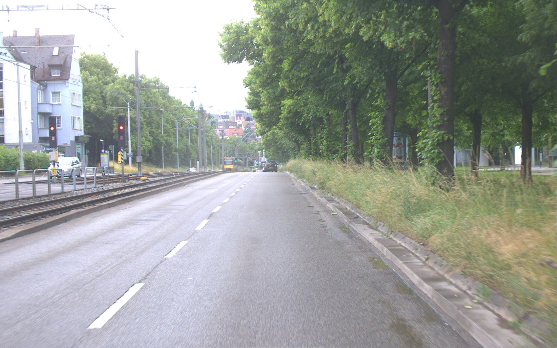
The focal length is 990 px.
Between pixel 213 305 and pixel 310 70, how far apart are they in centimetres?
3347

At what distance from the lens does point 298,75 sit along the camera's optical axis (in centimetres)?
4191

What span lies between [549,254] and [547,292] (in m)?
0.54

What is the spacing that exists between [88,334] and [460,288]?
3927mm

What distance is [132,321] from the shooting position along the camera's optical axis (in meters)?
8.98

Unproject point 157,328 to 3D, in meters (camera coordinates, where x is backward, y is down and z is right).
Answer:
(-8.55, 1.35, -1.03)

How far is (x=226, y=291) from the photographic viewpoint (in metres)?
10.9

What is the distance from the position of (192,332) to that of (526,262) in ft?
9.23

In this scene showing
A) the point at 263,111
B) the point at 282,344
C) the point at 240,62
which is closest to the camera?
the point at 282,344

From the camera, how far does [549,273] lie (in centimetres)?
705

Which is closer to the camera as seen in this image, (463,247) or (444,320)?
(444,320)

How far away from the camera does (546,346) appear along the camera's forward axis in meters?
6.98

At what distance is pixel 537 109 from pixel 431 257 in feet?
92.2

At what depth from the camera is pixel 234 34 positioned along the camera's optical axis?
39452mm

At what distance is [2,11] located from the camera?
40031mm

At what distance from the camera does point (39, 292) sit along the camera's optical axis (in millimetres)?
10811

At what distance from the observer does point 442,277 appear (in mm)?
11116

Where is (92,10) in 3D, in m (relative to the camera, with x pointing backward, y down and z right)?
(-39.88, -6.36, -7.39)

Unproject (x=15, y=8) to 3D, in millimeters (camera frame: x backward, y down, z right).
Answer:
(-39936, -6449, -10503)

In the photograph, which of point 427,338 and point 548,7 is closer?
point 427,338

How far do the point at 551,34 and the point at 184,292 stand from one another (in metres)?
16.6

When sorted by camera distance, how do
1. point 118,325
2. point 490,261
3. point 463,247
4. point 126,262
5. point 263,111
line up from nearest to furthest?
point 118,325 < point 490,261 < point 463,247 < point 126,262 < point 263,111

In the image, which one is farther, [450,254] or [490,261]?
[450,254]
